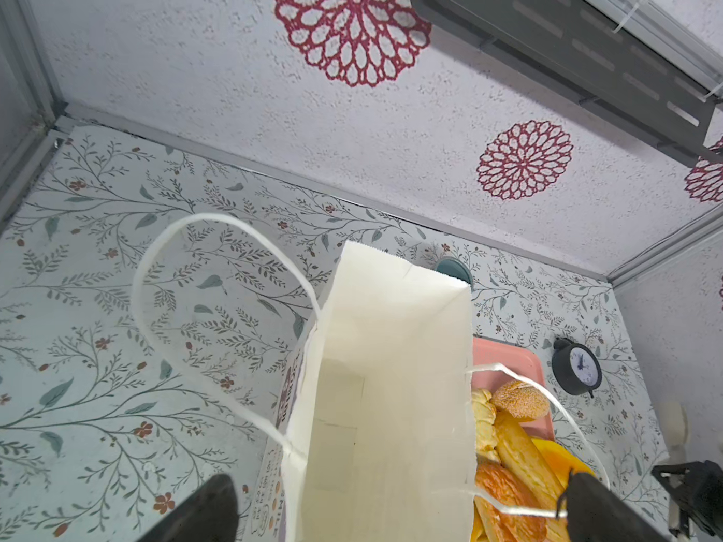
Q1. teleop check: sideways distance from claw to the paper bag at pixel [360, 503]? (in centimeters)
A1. left by 4.8 cm

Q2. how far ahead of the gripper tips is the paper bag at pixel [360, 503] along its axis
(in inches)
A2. 7.4 in

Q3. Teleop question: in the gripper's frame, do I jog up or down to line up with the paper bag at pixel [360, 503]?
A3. down

